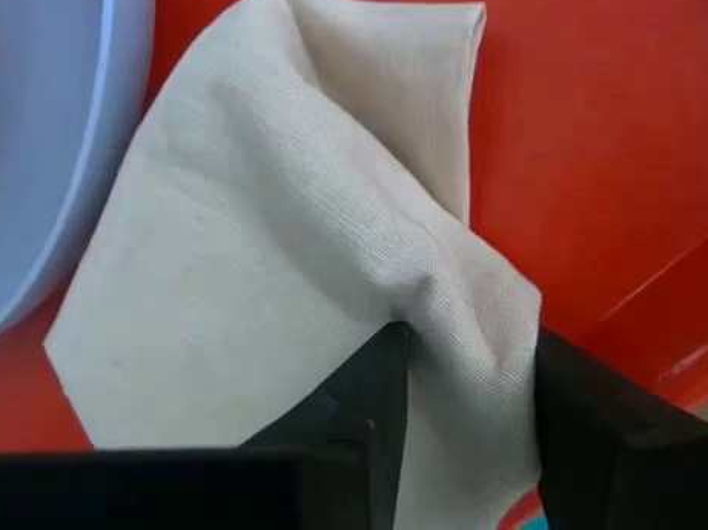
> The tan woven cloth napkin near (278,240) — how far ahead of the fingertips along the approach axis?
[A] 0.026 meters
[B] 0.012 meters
A
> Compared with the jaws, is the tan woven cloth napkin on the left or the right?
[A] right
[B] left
B
